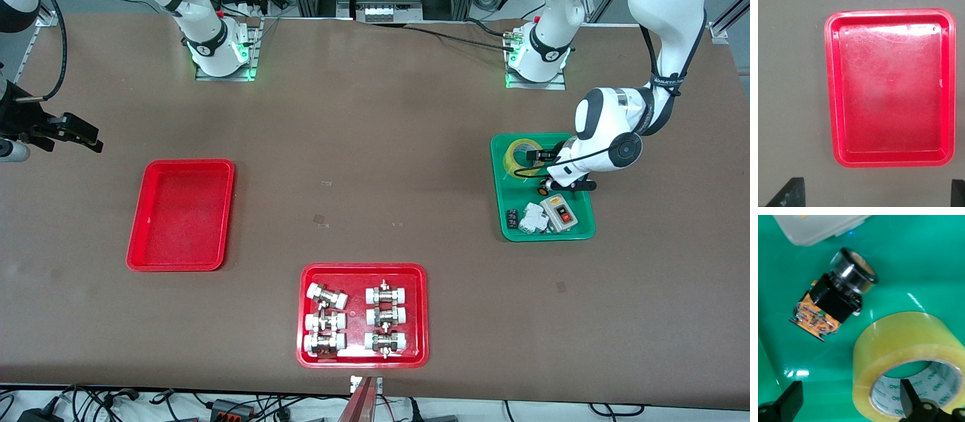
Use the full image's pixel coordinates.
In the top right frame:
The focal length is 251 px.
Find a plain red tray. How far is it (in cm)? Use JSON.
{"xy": [889, 86], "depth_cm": 55.1}
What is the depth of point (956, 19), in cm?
52.6
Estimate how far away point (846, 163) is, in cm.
55.0
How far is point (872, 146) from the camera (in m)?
0.57
